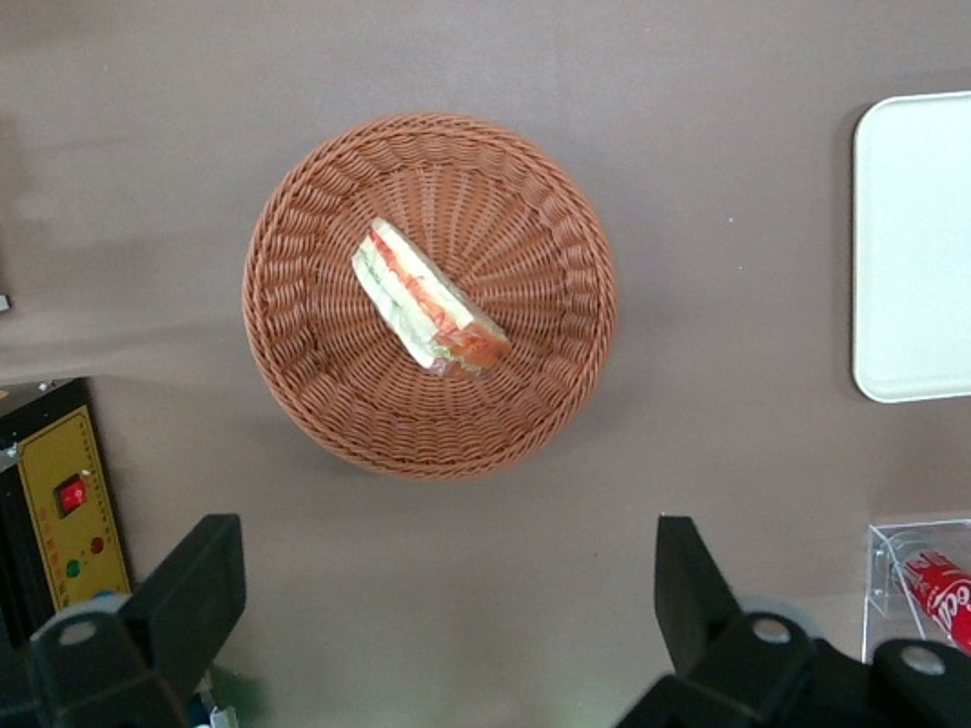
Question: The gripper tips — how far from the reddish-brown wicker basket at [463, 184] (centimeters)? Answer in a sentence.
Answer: The fingertips are 44.6 centimetres from the reddish-brown wicker basket.

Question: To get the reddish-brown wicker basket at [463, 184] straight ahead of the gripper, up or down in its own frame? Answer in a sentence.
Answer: In the gripper's frame, pointing straight at the reddish-brown wicker basket at [463, 184] requires the gripper to move up.

